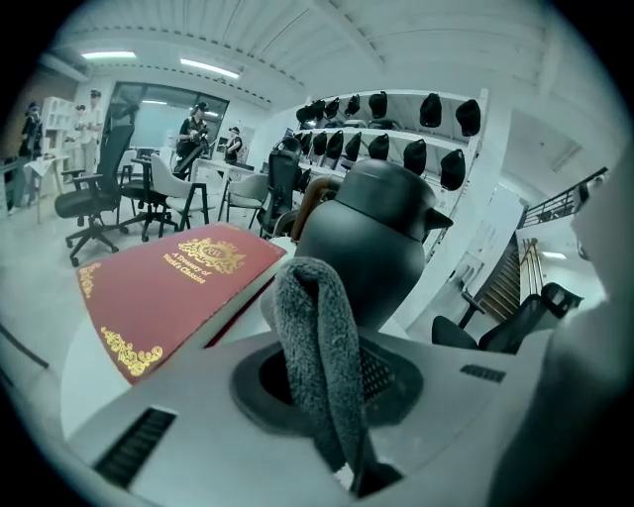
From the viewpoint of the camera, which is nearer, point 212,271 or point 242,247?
point 212,271

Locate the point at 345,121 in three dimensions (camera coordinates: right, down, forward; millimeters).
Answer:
(282, -1470, 1350)

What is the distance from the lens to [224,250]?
0.208 metres

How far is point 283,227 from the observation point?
1.157 metres

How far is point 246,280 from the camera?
17.1 cm

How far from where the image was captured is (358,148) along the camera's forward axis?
1.022 metres

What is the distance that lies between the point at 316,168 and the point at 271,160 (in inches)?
17.77

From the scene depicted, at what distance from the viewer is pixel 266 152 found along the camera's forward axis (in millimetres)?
3920

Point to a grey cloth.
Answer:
[314, 338]

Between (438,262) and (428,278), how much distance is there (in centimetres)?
16.3

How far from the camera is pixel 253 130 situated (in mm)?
3335

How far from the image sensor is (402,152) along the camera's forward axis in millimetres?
1046

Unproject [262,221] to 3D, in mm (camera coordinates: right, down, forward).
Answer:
(-544, -285, 1331)

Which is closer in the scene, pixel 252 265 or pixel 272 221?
pixel 252 265

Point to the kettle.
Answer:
(375,232)

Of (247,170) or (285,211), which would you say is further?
(247,170)

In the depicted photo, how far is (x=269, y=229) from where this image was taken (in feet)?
4.238

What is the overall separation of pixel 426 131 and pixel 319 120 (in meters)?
1.166

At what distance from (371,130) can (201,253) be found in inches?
53.85
